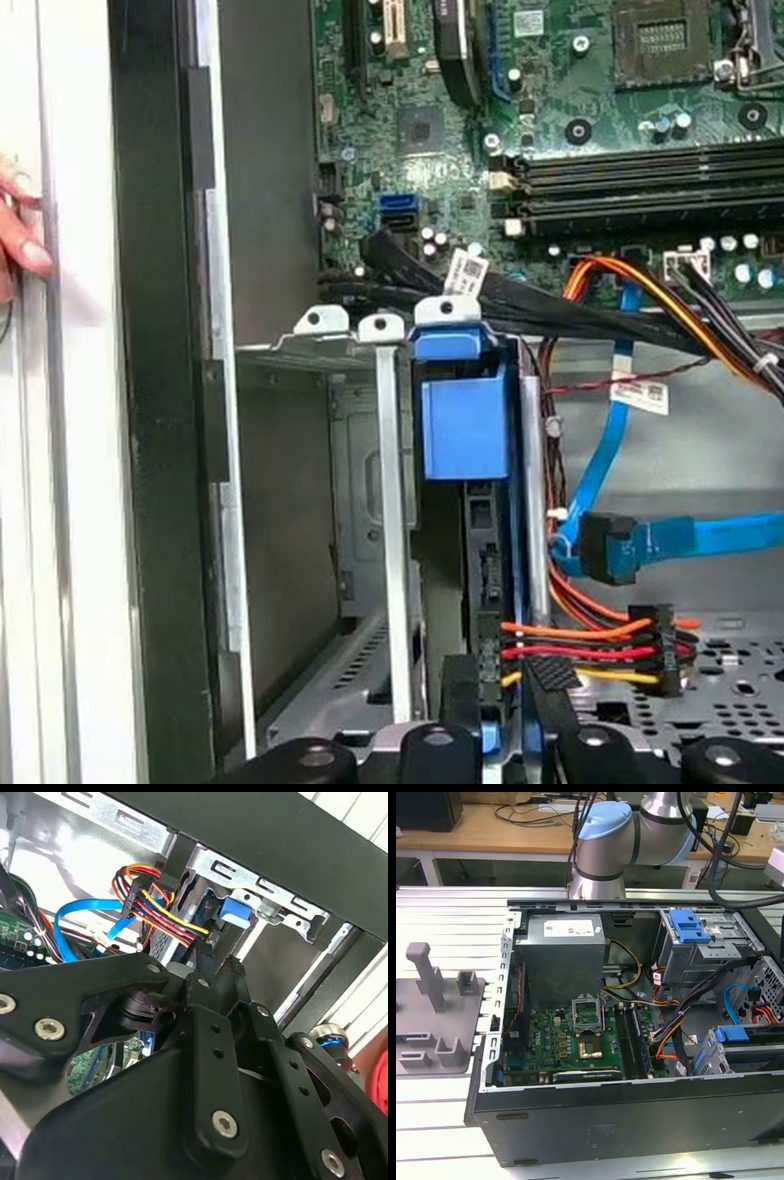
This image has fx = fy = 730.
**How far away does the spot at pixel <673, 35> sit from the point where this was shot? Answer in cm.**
Looks like 31.2 cm.

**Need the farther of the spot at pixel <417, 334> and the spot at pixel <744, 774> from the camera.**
The spot at pixel <417, 334> is the more distant one.

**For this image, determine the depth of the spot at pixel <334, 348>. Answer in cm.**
Looks like 21.3 cm.

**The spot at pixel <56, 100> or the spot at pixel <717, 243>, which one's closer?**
The spot at pixel <717, 243> is nearer the lens.

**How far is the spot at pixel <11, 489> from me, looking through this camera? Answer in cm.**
About 40.3 cm.

